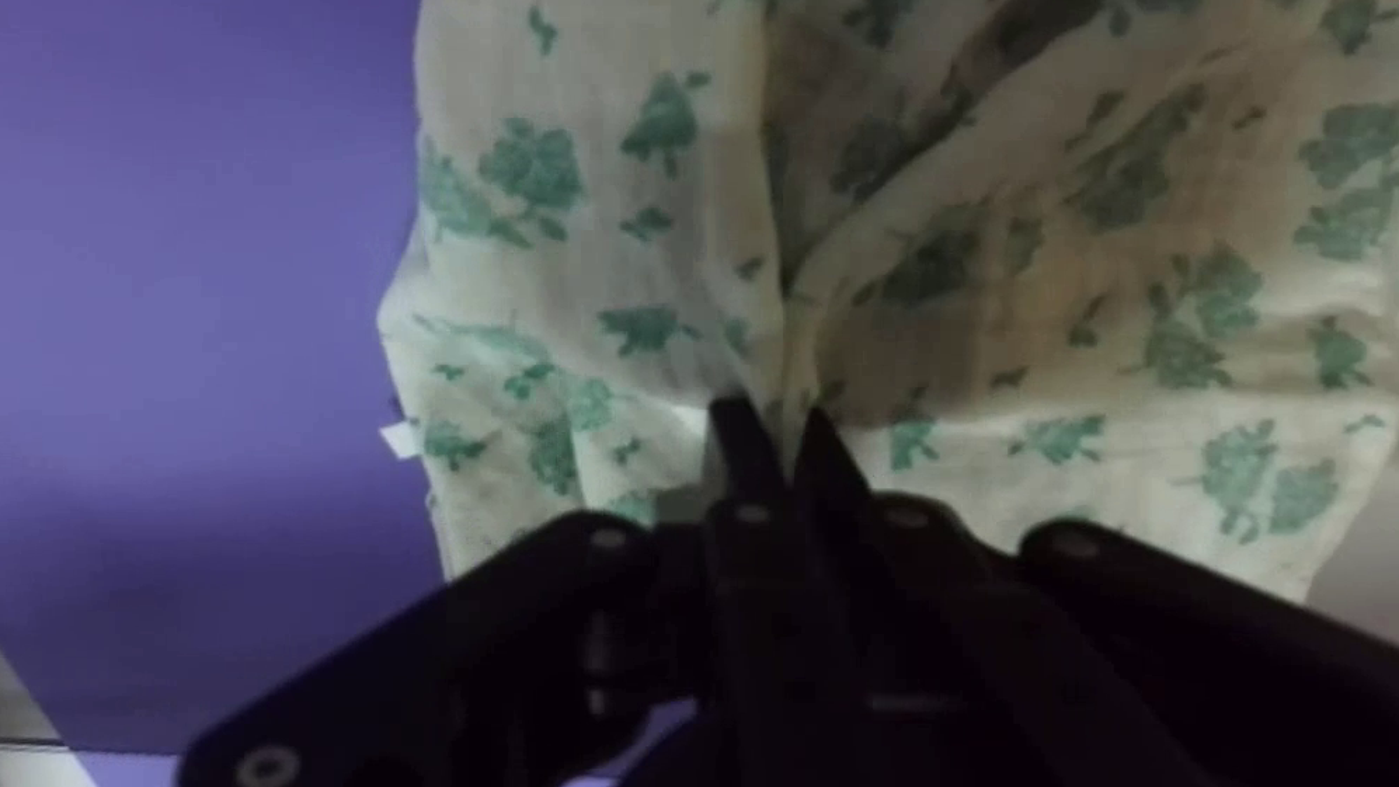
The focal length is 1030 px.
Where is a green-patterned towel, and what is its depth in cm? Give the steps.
Location: (926, 133)
Opposite edges: (420, 196), (1396, 222)
Size in pixels = √((1396 − 420)² + (222 − 196)²) = 976 px
True size ≈ 15.0 cm
Distance from the camera = focal length × true size / size in pixels = 1030 × 15.0 / 976 = 15.8 cm
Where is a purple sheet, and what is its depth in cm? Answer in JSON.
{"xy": [48, 54], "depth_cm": 17.5}
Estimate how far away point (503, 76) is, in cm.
14.7
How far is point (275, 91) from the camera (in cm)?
17.7
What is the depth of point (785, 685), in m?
0.09
